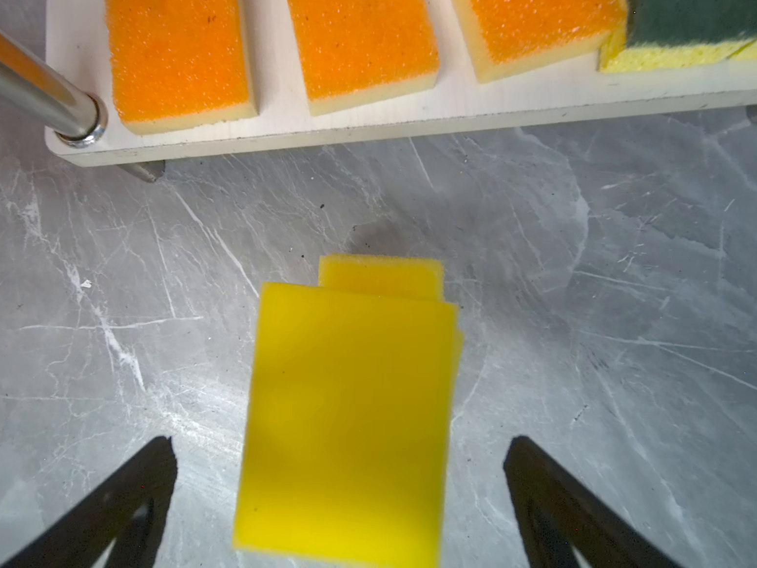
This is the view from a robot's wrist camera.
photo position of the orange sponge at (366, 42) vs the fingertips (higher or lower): higher
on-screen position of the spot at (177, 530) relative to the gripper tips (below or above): below
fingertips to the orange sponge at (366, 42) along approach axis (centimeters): 13.4
